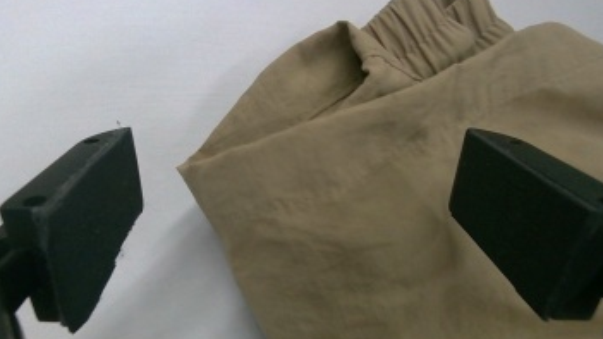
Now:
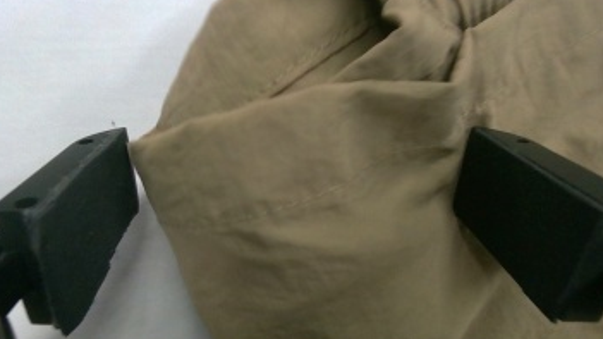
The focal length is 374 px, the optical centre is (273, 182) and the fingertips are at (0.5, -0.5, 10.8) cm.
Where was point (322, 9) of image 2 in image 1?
[331, 72]
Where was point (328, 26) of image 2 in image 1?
[335, 82]
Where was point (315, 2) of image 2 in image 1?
[326, 68]
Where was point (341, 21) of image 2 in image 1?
[344, 79]
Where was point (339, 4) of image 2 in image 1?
[342, 68]
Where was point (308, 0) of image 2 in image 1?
[322, 67]
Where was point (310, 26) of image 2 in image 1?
[322, 83]
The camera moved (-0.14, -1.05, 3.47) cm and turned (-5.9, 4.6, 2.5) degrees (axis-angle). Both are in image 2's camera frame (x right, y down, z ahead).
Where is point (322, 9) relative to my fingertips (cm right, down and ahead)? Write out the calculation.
Match in image 1: (331, 72)
Lens distortion: small, but the shift is too small to rely on once the turn is undone
Depth ~ 9.7 cm
Right of the camera = (x - centre x) * depth / focal length = (322 - 273) * 9.7 / 374 = 1.3 cm
Down from the camera = (y - centre y) * depth / focal length = (9 - 182) * 9.7 / 374 = -4.5 cm
From the fingertips = (right, down, depth) - fingertips = (1.3, -4.5, 9.7) - (0.5, -0.5, 10.8) = (0.8, -4.0, -1.1) cm
Would closing now pinch that exact spot? no
